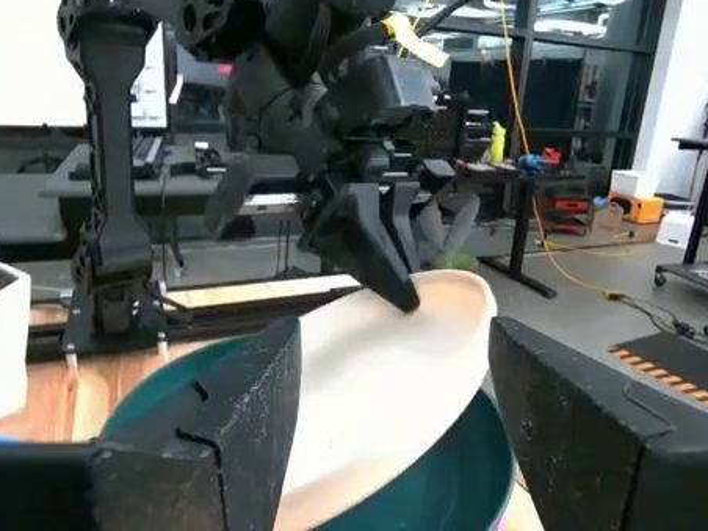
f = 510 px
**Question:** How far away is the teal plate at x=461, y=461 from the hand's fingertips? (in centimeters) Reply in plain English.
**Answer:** The Euclidean distance from the gripper fingertips to the teal plate at x=461, y=461 is 17.9 centimeters.

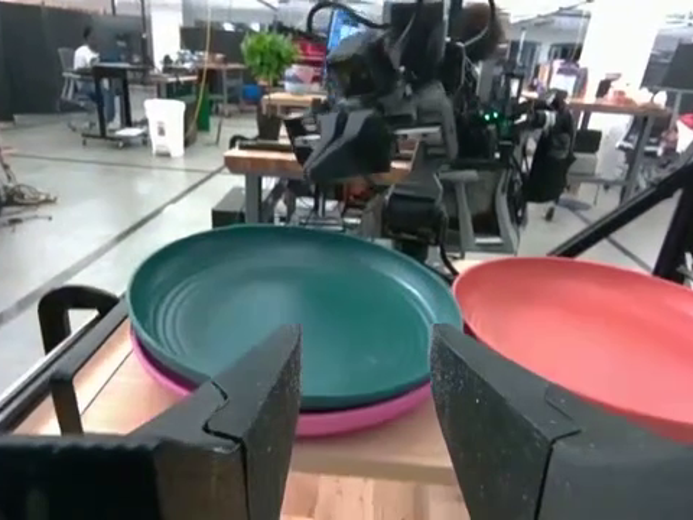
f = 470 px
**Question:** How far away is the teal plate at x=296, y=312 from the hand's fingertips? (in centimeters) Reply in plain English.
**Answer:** The Euclidean distance from the gripper fingertips to the teal plate at x=296, y=312 is 20.1 centimeters.

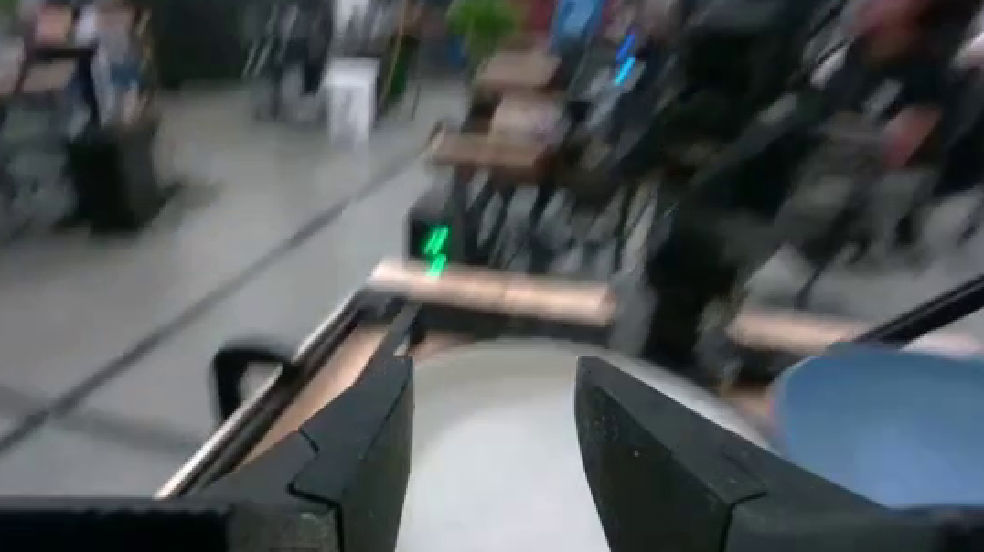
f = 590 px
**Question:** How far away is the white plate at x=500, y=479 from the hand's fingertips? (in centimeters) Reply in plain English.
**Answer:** The Euclidean distance from the gripper fingertips to the white plate at x=500, y=479 is 18.4 centimeters.

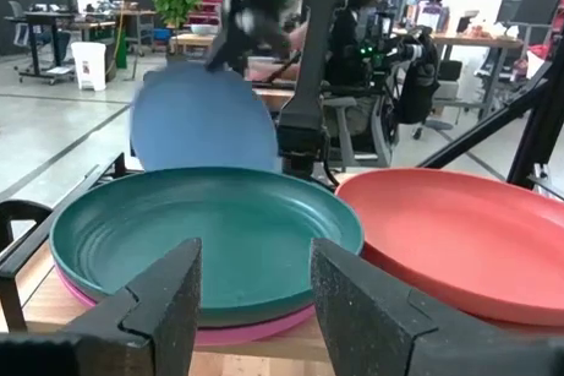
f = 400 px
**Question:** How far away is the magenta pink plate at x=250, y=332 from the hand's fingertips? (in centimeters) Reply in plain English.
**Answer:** The Euclidean distance from the gripper fingertips to the magenta pink plate at x=250, y=332 is 9.5 centimeters.

